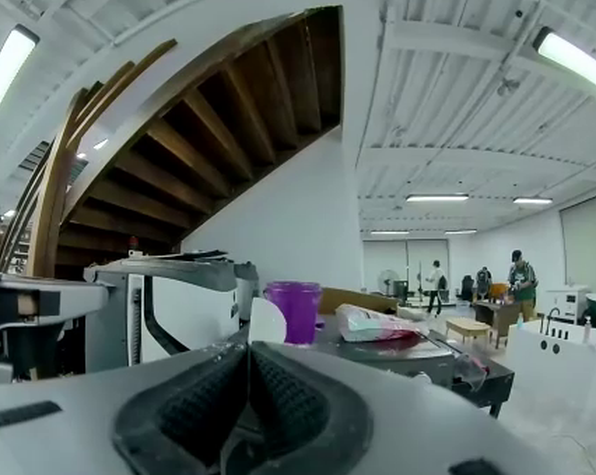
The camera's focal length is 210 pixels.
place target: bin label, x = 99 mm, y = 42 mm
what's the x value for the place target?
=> 99 mm
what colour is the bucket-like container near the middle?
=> Purple
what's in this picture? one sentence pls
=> A wide-angle view of a white workshop-like room with a wooden staircase overhead, a cluttered dark table and a few people in the background.
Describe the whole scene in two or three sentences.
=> A gripper with dark textured pads fills the bottom of a fisheye view of a bright white room. A wooden staircase rises on the left, with grey and white equipment below it and a table holding a purple container and a plastic bag near the middle. Further back on the right there are people, tables and a fan under strip lights.
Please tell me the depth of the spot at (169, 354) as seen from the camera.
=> Close to 0.61 m.
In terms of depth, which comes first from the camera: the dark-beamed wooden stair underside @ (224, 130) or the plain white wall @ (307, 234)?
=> The dark-beamed wooden stair underside, I think.
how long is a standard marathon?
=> A standard marathon is about 42.2 km long.
